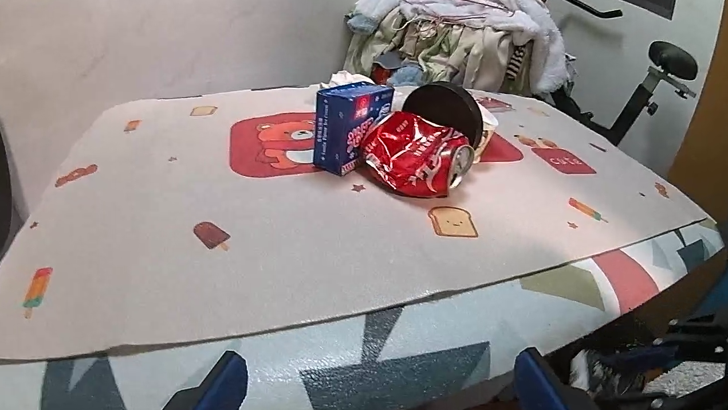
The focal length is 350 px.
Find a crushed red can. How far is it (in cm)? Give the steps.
Location: (420, 157)
Edges: (364, 138), (464, 175)
Size in pixels = sqrt((464 - 364)^2 + (175 - 138)^2) = 107 px
True size: about 10.1 cm
Depth = focal length * true size / size in pixels = 350 * 10.1 / 107 = 33.0 cm
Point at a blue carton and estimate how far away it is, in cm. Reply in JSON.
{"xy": [346, 109], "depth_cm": 29.8}
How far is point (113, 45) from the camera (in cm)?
71.1
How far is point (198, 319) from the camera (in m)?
0.198
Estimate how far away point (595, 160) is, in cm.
49.7
